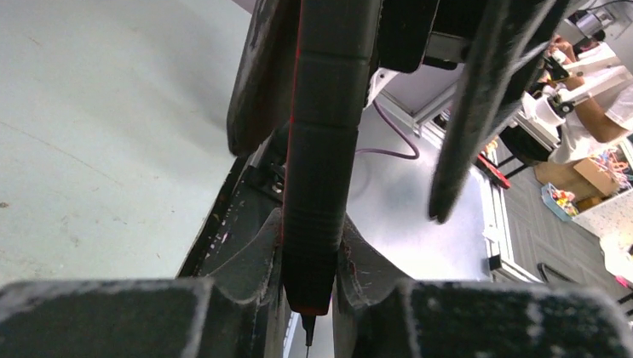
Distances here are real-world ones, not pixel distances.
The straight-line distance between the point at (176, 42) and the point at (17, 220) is 33.0 centimeters.
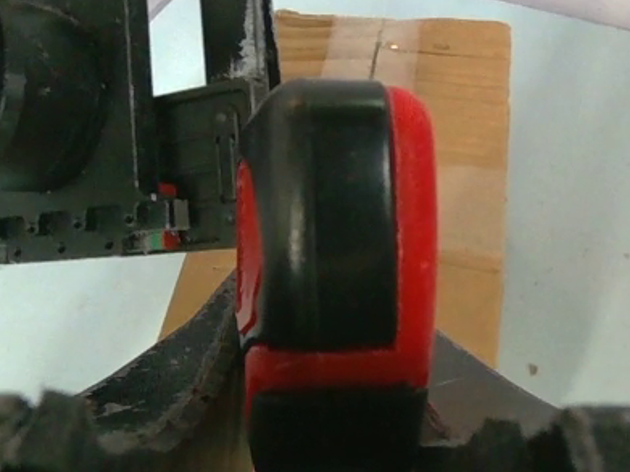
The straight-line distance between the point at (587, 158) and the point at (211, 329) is 52.2 centimeters.
